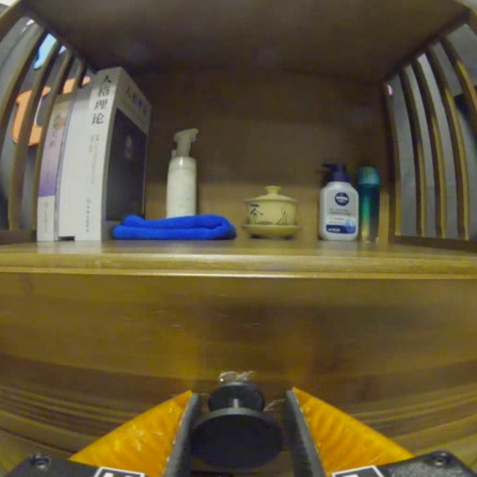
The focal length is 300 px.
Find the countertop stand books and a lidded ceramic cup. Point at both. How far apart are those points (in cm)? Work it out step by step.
Countertop stand books: at (95, 158), depth ≈ 33.4 cm
Lidded ceramic cup: at (272, 211), depth ≈ 45.6 cm
Difference across the image ≈ 24.6 cm
Depth difference = 45.6 - 33.4 = 12.2 cm
Straight-line distance = √(difference across the image² + depth difference²) = √(24.6² + 12.2²) = 27.5 cm
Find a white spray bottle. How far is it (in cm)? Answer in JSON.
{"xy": [182, 176], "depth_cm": 46.5}
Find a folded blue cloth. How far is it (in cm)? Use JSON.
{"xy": [173, 228], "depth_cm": 38.6}
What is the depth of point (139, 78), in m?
0.460
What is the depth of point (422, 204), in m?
0.380
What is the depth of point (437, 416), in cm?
15.2
